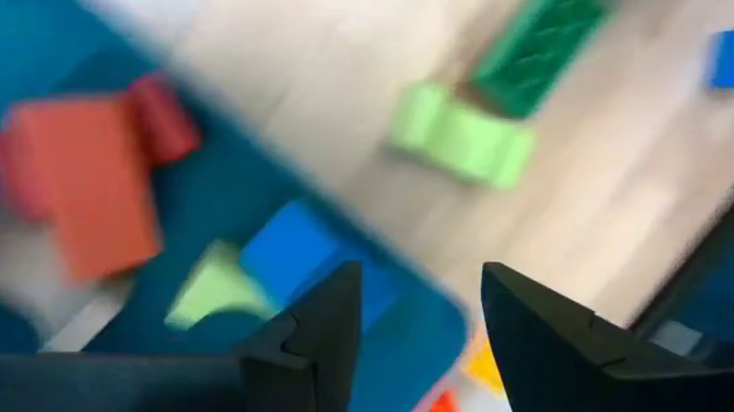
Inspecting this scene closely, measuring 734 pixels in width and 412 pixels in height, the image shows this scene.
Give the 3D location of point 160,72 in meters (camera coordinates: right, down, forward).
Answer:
(-0.083, -0.054, 0.166)

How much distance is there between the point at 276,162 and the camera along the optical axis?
0.616 feet

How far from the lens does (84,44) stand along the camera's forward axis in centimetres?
15.7

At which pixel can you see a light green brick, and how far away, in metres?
(463, 137), 0.195 metres

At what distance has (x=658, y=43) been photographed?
227 millimetres

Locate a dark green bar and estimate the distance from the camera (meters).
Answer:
(542, 41), 0.186 meters

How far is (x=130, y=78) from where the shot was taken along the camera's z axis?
0.537 ft

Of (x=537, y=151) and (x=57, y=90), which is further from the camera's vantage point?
(x=537, y=151)

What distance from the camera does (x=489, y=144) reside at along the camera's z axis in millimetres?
193

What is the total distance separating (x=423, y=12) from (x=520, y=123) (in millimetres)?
78

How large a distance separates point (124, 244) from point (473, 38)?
0.177 meters

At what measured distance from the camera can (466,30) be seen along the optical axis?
0.196 meters

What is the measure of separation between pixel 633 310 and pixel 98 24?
1.146 ft

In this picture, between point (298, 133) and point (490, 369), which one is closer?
point (298, 133)

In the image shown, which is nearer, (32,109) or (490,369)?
(32,109)

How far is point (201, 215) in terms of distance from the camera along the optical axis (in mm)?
184

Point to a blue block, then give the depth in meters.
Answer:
(287, 250), 0.143 meters

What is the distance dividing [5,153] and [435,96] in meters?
0.157

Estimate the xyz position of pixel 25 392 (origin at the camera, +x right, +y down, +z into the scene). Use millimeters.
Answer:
(-30, 17, 36)

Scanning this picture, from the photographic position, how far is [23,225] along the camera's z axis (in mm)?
154
